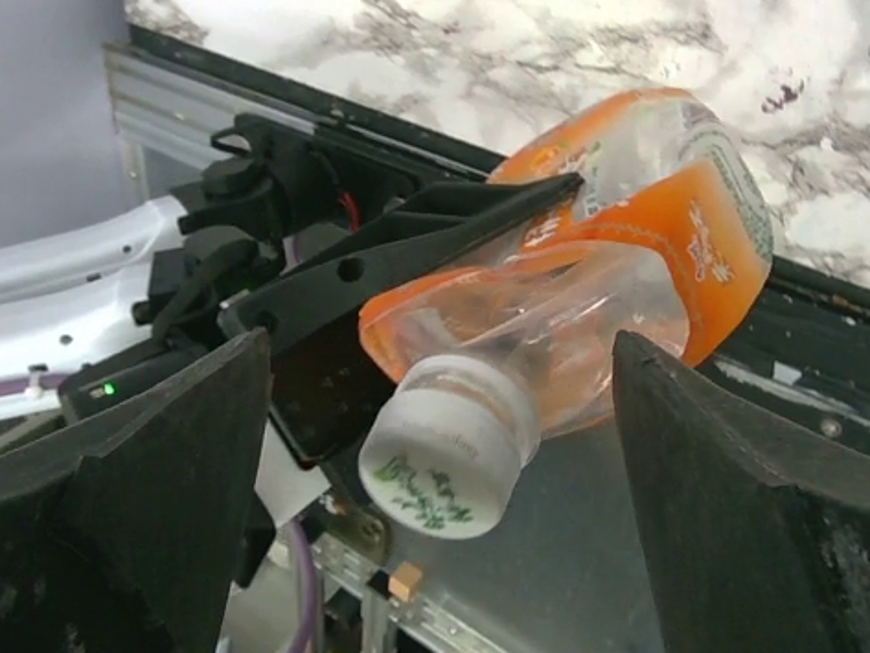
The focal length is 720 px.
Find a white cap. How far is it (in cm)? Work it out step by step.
Position in the image: (444, 462)
Endpoints: (409, 527), (489, 367)
Size in the image = √((489 − 409)² + (527 − 367)²) = 179 px
Physical size ≈ 3.5 cm
Distance from the camera = focal length × physical size / size in the image = 720 × 3.5 / 179 = 14.1 cm
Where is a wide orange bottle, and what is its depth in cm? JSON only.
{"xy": [495, 343], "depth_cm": 16.4}
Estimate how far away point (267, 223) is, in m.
0.517
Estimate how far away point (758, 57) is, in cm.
39.3
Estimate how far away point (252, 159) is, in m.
0.519
